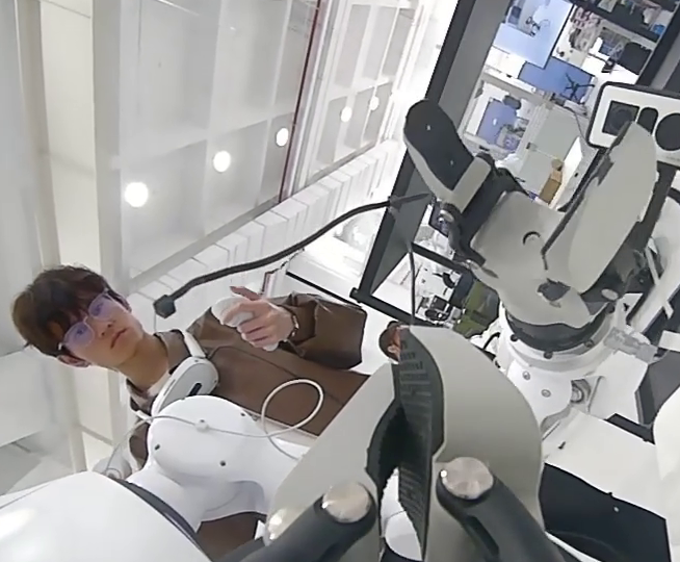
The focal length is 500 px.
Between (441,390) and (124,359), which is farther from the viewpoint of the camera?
(124,359)

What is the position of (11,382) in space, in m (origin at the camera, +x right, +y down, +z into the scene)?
(-2.229, 0.709, 3.672)

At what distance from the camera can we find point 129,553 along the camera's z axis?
40.8 cm

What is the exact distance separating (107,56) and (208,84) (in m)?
1.101

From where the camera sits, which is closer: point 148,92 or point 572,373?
point 572,373

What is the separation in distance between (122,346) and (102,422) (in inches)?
136.67

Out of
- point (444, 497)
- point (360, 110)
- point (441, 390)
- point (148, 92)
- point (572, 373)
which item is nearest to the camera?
point (444, 497)

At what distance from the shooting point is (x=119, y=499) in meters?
0.458

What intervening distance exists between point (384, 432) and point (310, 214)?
5243 mm

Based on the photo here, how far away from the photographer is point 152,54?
3.649 meters

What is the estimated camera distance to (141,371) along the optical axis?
98.2cm

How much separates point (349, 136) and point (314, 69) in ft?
3.577

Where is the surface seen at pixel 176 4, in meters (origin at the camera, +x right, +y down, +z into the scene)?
(-1.086, -1.812, 3.629)

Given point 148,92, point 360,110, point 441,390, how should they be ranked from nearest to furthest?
point 441,390 < point 148,92 < point 360,110

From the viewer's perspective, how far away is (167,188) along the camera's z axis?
429.9 cm

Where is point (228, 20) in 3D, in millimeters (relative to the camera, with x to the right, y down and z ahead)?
(-847, -1944, 4092)

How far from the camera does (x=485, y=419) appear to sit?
0.090 metres

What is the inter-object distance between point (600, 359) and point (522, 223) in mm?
131

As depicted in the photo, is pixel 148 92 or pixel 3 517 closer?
pixel 3 517

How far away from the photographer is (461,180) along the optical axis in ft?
0.804

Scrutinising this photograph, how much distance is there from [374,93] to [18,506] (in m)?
5.917

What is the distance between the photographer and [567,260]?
0.215 meters

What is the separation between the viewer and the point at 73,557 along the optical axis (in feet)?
1.293
